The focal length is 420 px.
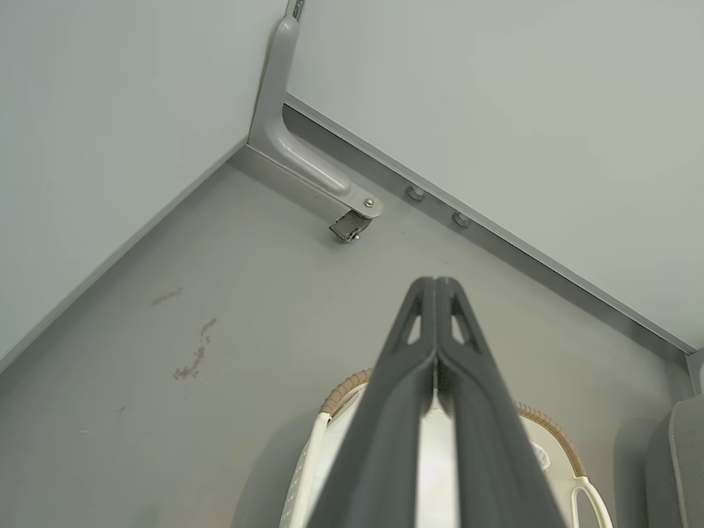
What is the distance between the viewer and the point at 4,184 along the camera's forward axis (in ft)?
0.893

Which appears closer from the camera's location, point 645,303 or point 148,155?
point 148,155

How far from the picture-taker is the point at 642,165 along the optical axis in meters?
0.543

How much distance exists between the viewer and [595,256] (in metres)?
0.677

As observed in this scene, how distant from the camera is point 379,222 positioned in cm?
72.2

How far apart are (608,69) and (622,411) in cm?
57.4

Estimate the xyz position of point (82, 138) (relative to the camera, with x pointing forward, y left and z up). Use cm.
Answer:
(31.0, 17.9, 8.5)

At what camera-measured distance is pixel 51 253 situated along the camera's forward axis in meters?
0.354

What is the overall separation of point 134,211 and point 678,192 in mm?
698

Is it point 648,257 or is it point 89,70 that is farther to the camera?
point 648,257

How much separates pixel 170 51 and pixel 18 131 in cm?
12.9

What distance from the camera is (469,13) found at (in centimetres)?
50.6

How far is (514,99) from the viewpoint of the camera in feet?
1.823

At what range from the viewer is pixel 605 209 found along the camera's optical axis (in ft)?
2.007

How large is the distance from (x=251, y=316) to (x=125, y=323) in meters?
0.133

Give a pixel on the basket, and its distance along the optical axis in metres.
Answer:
(551, 427), 0.431 metres

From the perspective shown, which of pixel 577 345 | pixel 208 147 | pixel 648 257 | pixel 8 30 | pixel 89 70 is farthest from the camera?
pixel 577 345

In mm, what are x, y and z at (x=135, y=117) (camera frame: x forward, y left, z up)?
(351, 164, 112)
